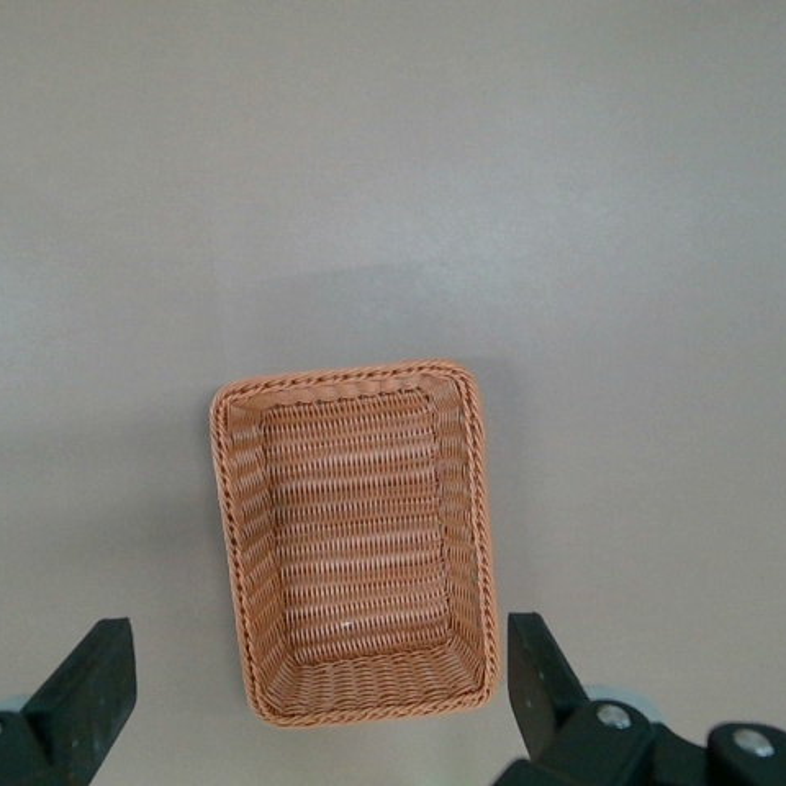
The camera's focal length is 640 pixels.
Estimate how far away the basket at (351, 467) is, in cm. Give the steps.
Physical size ~ 33.4 cm
Opposite edges: (341, 371), (376, 718)
Size in the image = sqrt((376 - 341)**2 + (718 - 371)**2) = 349 px
Distance = focal length * physical size / size in the image = 640 * 33.4 / 349 = 61.2 cm
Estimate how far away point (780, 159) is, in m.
0.593
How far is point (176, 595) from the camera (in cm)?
64.9
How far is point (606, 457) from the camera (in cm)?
63.2
